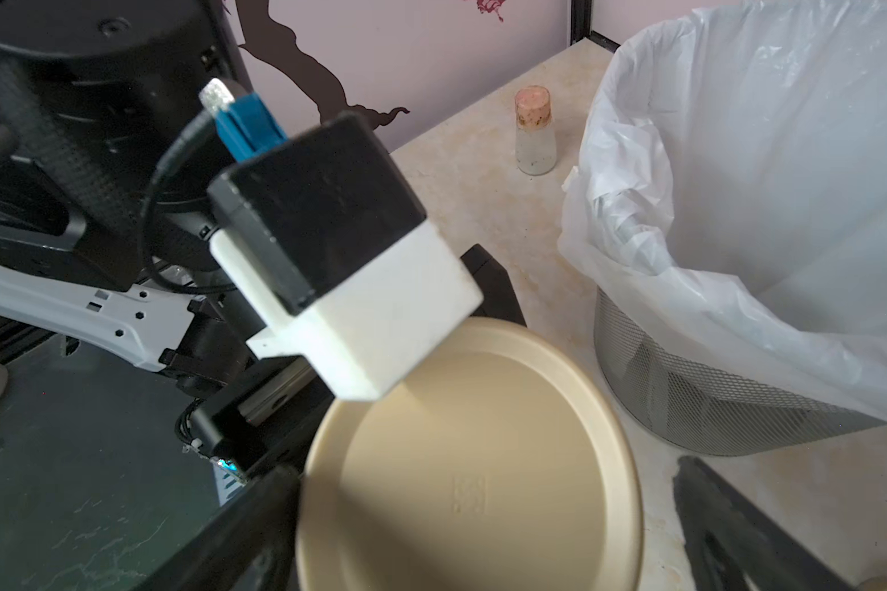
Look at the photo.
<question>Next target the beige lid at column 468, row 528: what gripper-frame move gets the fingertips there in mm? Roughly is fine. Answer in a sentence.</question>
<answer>You'd move 5 mm to the left, 4 mm down and 7 mm back.</answer>
